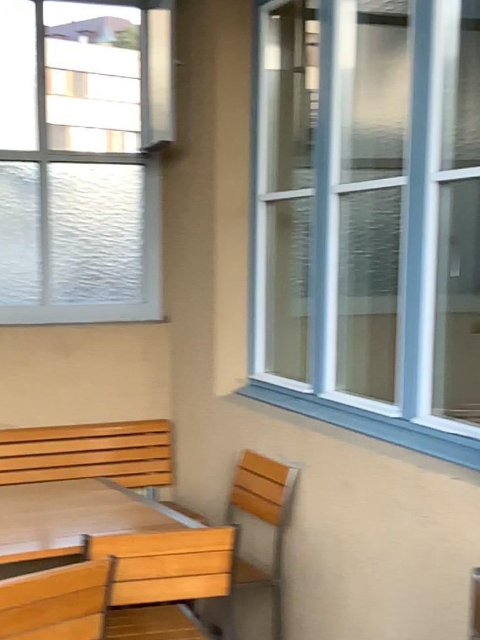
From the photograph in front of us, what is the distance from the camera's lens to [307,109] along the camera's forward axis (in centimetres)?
449

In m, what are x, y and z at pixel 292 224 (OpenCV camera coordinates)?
(0.22, -0.41, 4.60)

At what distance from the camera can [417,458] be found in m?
3.11

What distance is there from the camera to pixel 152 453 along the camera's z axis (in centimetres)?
490

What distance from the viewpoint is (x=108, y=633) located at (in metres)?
3.22

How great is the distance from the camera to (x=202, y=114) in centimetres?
456

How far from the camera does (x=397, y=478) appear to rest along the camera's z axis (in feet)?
10.5

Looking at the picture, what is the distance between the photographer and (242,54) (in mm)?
4413

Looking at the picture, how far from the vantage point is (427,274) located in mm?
3337

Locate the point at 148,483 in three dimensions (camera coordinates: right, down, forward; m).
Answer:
(-0.43, 0.76, 4.85)

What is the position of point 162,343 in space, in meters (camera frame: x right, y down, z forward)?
(-0.36, 0.11, 4.96)

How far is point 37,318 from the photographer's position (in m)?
4.83
